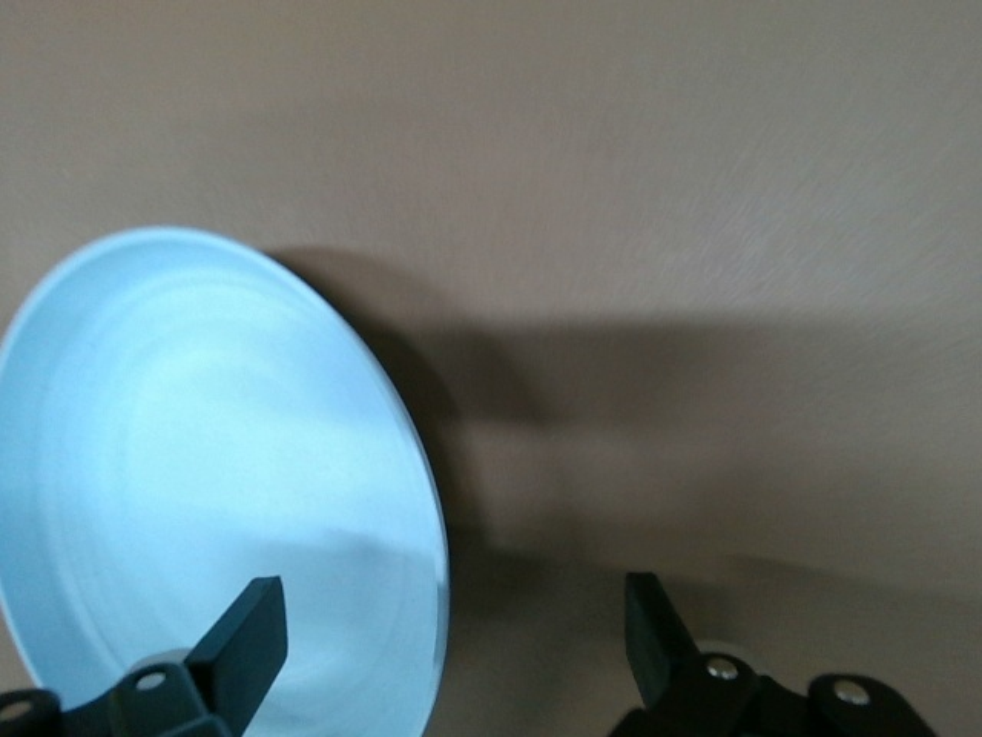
the blue plate seen at (198, 462) sideways distance from gripper (m; positive means right): -0.098
the blue plate seen at (198, 462) up/down offset (gripper frame) (m; use signs: + is up): 0.020
end effector approach offset of the blue plate seen at (198, 462) (m): 0.057
